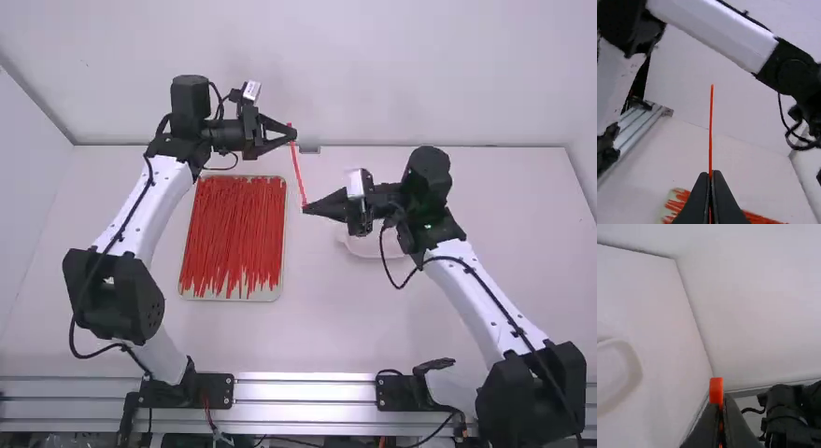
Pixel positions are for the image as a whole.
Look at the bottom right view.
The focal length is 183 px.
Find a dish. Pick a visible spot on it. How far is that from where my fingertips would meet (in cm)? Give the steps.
Where the fingertips would meet: pixel (721, 403), depth ≈ 9.5 cm
Dish: pixel (602, 378), depth ≈ 42.1 cm
Ahead = object depth - fingertip depth = 42.1 - 9.5 = 32.6 cm
Right of the fingertips ≈ -27.6 cm
Down from the fingertips ≈ 6.0 cm
Straight-line distance = sqrt(ahead^2 + right^2 + down^2) = sqrt(32.6^2 + (-27.6)^2 + 6.0^2) = 43.1 cm
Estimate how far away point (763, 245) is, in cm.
78.8
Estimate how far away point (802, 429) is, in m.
0.21
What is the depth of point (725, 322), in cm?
94.1
